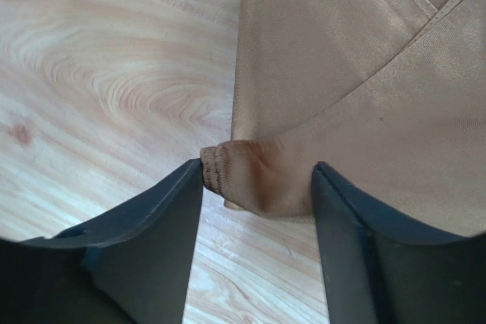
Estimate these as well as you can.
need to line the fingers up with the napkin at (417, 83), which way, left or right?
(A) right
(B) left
A
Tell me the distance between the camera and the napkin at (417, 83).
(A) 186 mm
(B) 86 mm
A
